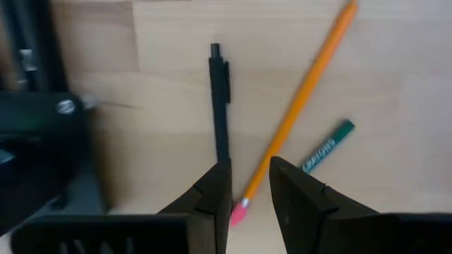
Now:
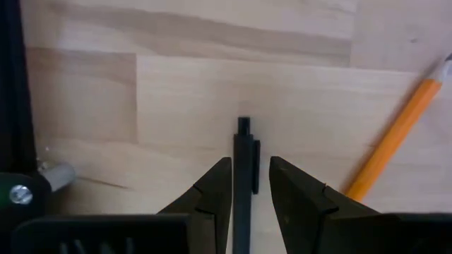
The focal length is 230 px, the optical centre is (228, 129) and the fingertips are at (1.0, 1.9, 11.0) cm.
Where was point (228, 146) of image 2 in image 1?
[206, 67]
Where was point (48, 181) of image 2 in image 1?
[81, 102]
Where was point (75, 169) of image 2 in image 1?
[98, 96]
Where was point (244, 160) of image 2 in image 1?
[218, 76]
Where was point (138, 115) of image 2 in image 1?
[138, 49]
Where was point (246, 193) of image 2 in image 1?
[222, 105]
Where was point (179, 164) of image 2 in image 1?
[173, 85]
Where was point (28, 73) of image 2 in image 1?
[54, 22]
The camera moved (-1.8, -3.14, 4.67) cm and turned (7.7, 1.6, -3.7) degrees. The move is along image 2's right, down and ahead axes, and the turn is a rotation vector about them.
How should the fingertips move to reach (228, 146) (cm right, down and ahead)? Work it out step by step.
In image 1: (206, 67)
Lens distortion: small
With the camera's turn undone = (206, 67) rotated by (-7.7, -1.6, 3.7) degrees = (203, 98)
Parallax in y = 98 - 146 = -48 px
Pixels from centre = 98 - 129 = -31 px
Depth = (focal length × move down - pixels from centre × move ahead) / parallax = (230 × (-3.14) - (-31) × 4.67) / (-48) = (-722.2 - (-144.77)) / (-48) = -577.43 / (-48) = 12.0 cm
Right of the camera = (x - centre x) × depth / focal length = (228 - 228) × 12.0 / 230 = 0.0 cm
Down from the camera = (y - centre y) × depth / focal length = (146 - 129) × 12.0 / 230 = 0.9 cm
From the fingertips = (right, down, depth) - fingertips = (0.0, 0.9, 12.0) - (1.0, 1.9, 11.0) = (-1.0, -1.0, 1.0) cm
Is that point where the fingertips would close? maybe
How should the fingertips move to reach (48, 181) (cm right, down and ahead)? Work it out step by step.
In image 1: (81, 102)
Lens distortion: small
With the camera's turn undone = (81, 102) rotated by (-7.7, -1.6, 3.7) degrees = (74, 123)
Parallax in y = 123 - 181 = -58 px
Pixels from centre = 123 - 129 = -6 px
Depth = (focal length × move down - pixels from centre × move ahead) / parallax = (230 × (-3.14) - (-6) × 4.67) / (-58) = (-722.2 - (-28.02)) / (-58) = -694.18 / (-58) = 12.0 cm
Right of the camera = (x - centre x) × depth / focal length = (48 - 228) × 12.0 / 230 = -9.4 cm
Down from the camera = (y - centre y) × depth / focal length = (181 - 129) × 12.0 / 230 = 2.7 cm
From the fingertips = (right, down, depth) - fingertips = (-9.4, 2.7, 12.0) - (1.0, 1.9, 11.0) = (-10.4, 0.8, 1.0) cm
Is that point where the fingertips would close? no
